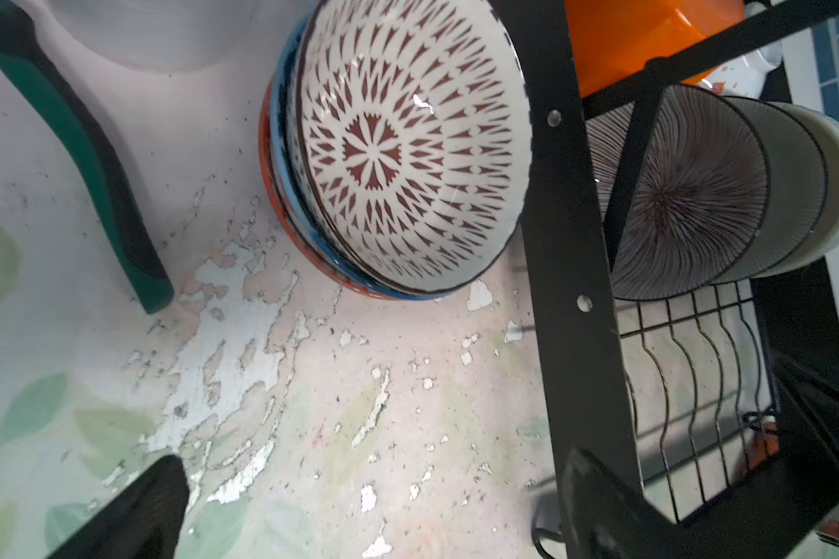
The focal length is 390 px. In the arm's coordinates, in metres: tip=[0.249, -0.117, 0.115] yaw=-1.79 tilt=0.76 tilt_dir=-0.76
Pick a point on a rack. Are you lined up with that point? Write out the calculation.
Rack: at (760, 502)
Where the gripper would land, going straight down: (269, 392)
Error right in the picture ≈ 0.339 m
Error up in the picture ≈ -0.090 m
Picture right, in the arm's axes = (cos(yaw), sin(yaw)) = (cos(-1.79), sin(-1.79)) = (-0.217, -0.976)
Picture up, in the arm's axes = (-sin(yaw), cos(yaw)) = (0.976, -0.217)
Move = error right × picture right + error up × picture up = 0.339 × (-0.217, -0.976) + (-0.090) × (0.976, -0.217) = (-0.161, -0.311) m
Target = tip + move = (0.249, -0.117) + (-0.161, -0.311) = (0.088, -0.428) m
Length of the move = √((-0.161)² + (-0.311)²) = 0.350 m
Lined up (within 0.02 m)? 0.350 ≥ 0.02, so no
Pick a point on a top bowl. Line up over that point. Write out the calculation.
Top bowl: at (411, 102)
Where the gripper would land, going straight down: (269, 392)
Error right in the picture ≈ 0.052 m
Error up in the picture ≈ 0.129 m
Picture right, in the arm's axes = (cos(yaw), sin(yaw)) = (cos(-1.79), sin(-1.79)) = (-0.217, -0.976)
Picture up, in the arm's axes = (-sin(yaw), cos(yaw)) = (0.976, -0.217)
Move = error right × picture right + error up × picture up = 0.052 × (-0.217, -0.976) + 0.129 × (0.976, -0.217) = (0.115, -0.079) m
Target = tip + move = (0.249, -0.117) + (0.115, -0.079) = (0.364, -0.196) m
Length of the move = √(0.115² + (-0.079)²) = 0.140 m
Already lined up (within 0.02 m)? 0.140 ≥ 0.02, so no
